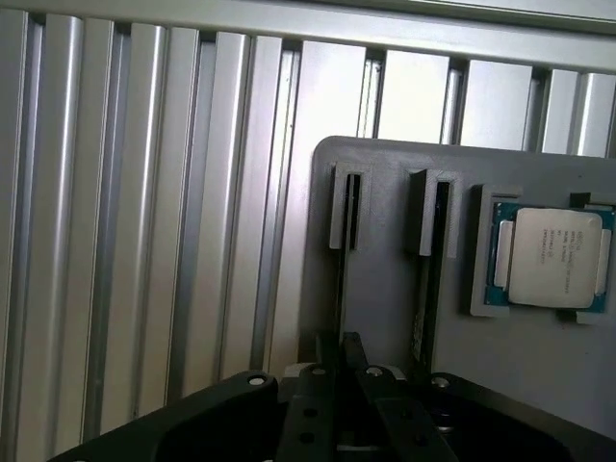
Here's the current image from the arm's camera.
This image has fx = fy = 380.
Nearer to camera: the spot at (x=517, y=407), or the gray holder at (x=385, y=289)? Return JSON.
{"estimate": "spot at (x=517, y=407)"}

Depth to the spot at (x=260, y=190), please. (in cm) Return JSON.
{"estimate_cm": 17.8}

In this picture, how far from the camera is the spot at (x=534, y=220)? (in cm) Return JSON.
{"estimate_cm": 15.8}

